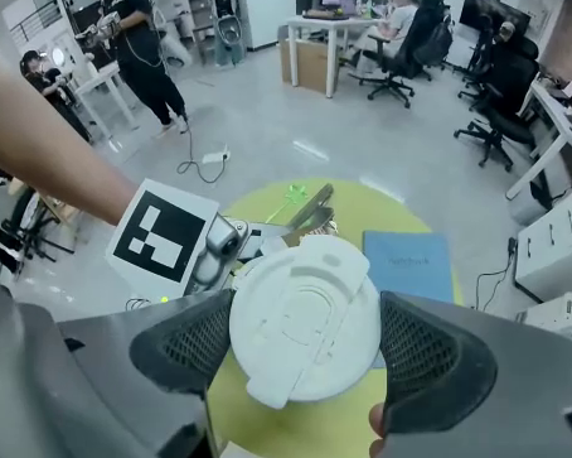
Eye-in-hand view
Input: From the camera, how far is the spot at pixel (208, 33) (centimeters)?
Output: Maybe 219 cm.
Input: Say which is nearer to the lens: the spot at pixel (280, 172) or the round white lid @ (306, 318).
Output: the round white lid @ (306, 318)
Input: More than 100 cm between the camera and the spot at pixel (291, 73)? Answer yes or no.
Output: yes
Input: checking depth order, the spot at pixel (234, 107) or the spot at pixel (432, 192) nearer the camera?
Output: The spot at pixel (432, 192).
Input: What is the distance between the camera and the spot at pixel (359, 64) (centimeters)?
Output: The camera is 175 cm from the spot at pixel (359, 64).
Input: Tell me the distance from the viewpoint to the spot at pixel (198, 183). (Unit: centimeters)
Output: Estimated at 130 cm.
Input: I'd like to know the distance between the round white lid @ (306, 318) and the spot at pixel (234, 107). (Unit: centimeters)
Output: It comes to 215 cm.
